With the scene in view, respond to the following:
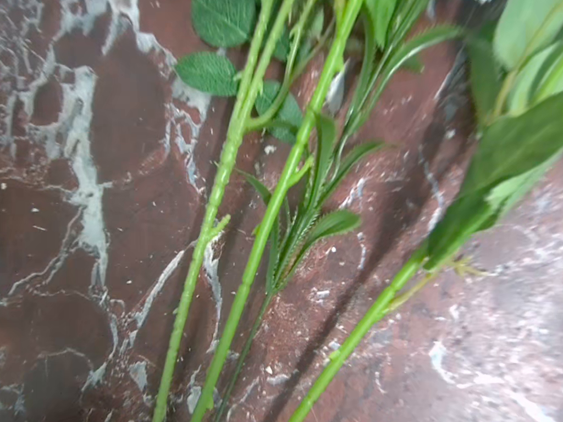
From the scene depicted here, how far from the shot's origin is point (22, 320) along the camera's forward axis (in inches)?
7.58

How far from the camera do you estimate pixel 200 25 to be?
193 mm

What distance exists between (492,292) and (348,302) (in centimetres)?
6.0

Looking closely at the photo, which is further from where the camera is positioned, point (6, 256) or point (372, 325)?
point (6, 256)

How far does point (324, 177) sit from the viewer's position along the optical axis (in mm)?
167

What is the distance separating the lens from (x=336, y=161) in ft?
0.57

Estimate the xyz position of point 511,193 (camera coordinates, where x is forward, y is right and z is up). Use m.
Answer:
(0.123, 0.071, 0.004)

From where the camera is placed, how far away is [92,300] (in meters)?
0.19

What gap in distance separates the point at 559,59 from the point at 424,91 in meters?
0.05

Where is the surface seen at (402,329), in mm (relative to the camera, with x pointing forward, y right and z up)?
(167, 54, -51)

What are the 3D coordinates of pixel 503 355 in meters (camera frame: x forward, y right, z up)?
(0.161, 0.094, -0.058)

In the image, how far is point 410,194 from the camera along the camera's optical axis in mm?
174

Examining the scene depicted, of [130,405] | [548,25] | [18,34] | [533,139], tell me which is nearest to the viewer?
[533,139]

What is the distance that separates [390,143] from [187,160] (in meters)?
0.10

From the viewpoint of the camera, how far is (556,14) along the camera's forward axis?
0.523ft

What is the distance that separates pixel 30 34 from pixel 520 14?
0.24 metres

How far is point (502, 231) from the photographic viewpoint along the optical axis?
16.7 cm

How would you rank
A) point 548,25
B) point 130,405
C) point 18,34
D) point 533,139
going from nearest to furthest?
point 533,139, point 548,25, point 130,405, point 18,34

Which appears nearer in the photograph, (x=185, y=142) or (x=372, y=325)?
(x=372, y=325)

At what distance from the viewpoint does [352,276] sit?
0.17 metres

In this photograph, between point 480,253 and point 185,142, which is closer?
point 480,253

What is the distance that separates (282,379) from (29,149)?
184 millimetres

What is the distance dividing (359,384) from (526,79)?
0.440 ft
